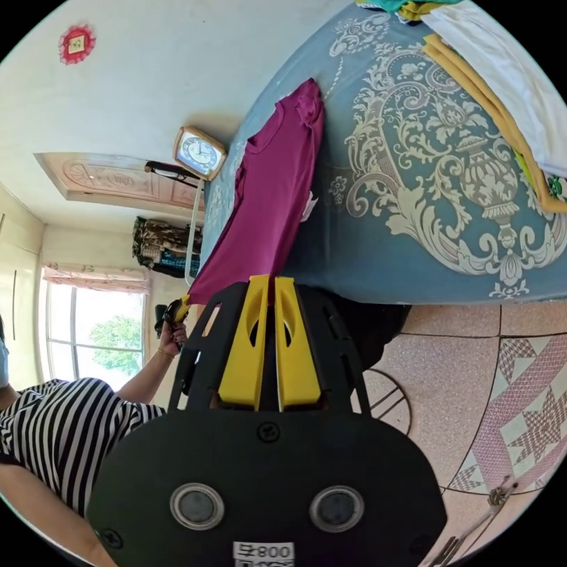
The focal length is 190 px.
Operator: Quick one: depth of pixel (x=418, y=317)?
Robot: The camera is 63.1 centimetres from pixel (x=418, y=317).
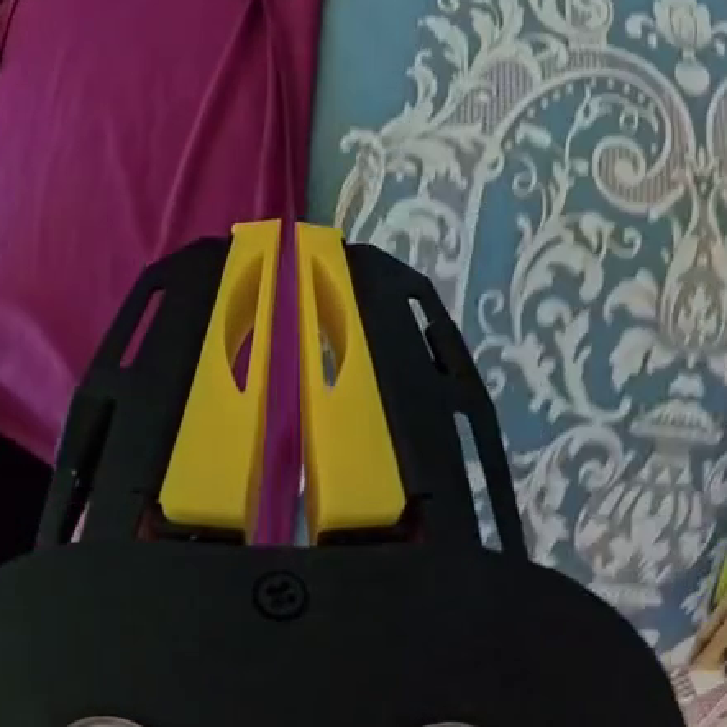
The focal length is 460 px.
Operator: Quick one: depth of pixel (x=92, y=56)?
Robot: The camera is 29.6 centimetres from pixel (x=92, y=56).
